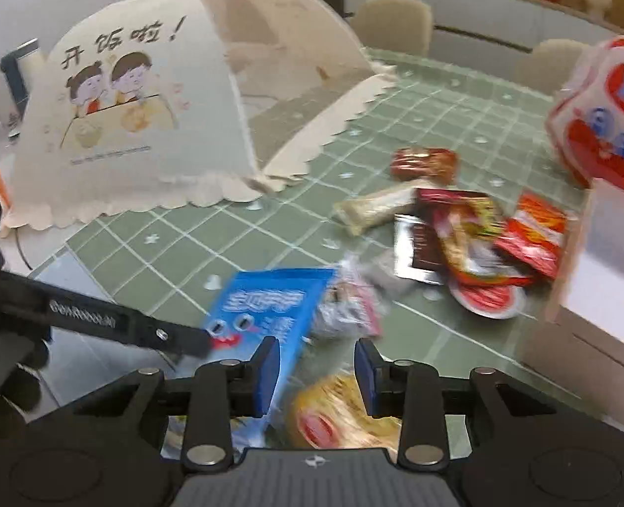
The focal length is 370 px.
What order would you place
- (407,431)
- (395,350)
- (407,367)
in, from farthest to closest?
(395,350) > (407,367) > (407,431)

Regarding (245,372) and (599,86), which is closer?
(245,372)

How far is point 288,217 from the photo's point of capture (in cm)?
36.3

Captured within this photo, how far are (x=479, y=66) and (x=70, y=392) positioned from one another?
1.490 meters

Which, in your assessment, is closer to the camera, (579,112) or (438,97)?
(579,112)

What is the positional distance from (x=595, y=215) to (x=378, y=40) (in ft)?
3.437

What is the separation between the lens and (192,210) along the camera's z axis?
0.382 m

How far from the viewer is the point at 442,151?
42.3 centimetres

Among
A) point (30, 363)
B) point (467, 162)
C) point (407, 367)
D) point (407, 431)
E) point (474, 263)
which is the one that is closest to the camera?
point (407, 431)

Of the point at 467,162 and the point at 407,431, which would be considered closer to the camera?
the point at 407,431

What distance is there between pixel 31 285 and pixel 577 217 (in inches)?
19.13

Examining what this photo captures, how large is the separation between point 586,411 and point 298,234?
0.957ft

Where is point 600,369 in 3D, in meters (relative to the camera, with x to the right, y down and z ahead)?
(0.193, 0.077, 0.182)

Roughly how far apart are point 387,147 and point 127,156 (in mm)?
321

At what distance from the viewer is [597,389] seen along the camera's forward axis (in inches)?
7.45

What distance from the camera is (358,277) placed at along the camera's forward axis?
11.50 inches

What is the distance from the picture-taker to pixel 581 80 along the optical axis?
1.113 ft

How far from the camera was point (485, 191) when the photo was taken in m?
0.380

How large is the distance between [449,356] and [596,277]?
7.43 inches

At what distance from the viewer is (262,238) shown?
1.128 ft

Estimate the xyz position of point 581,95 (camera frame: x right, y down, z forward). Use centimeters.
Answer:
(33.3, -19.7, 33.7)

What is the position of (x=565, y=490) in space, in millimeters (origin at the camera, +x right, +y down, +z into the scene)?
(40, 37, 38)

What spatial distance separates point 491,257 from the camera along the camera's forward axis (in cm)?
28.8
